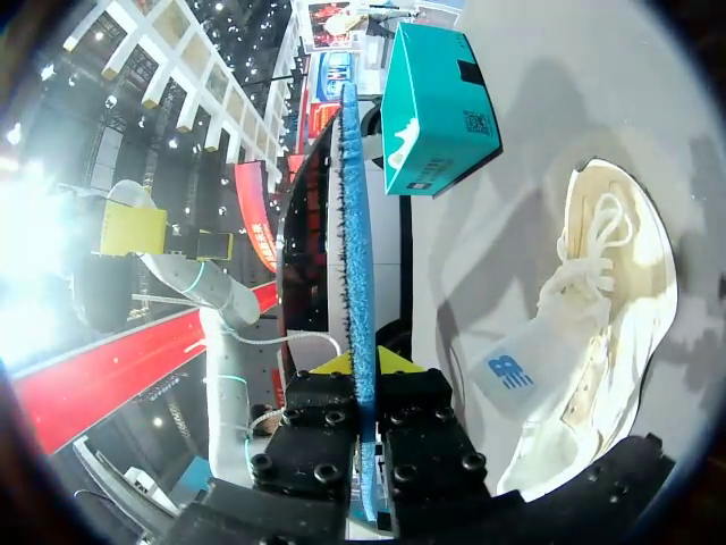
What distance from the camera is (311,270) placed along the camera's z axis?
270.6cm

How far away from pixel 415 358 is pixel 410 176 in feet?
2.319

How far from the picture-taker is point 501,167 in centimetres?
31.7

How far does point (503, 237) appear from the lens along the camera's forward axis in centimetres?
33.5

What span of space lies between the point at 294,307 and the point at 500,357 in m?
2.766

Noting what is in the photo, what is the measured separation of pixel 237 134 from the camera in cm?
525.4

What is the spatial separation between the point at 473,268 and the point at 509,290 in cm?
12.9

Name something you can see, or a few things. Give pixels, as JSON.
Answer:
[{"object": "insole", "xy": [357, 227]}]

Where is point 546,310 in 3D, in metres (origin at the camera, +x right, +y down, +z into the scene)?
(0.114, 0.032, 0.121)

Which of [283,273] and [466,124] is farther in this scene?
[283,273]

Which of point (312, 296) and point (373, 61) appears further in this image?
point (373, 61)

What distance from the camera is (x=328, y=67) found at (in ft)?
17.867

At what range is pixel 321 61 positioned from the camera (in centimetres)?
551.7

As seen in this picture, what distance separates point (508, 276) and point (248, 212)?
616.5 centimetres

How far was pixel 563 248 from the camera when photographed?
14.2cm

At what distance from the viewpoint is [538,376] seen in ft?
0.309

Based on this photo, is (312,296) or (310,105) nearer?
(312,296)

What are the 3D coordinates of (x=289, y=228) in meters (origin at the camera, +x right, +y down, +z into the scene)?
(-0.858, -0.356, 2.523)
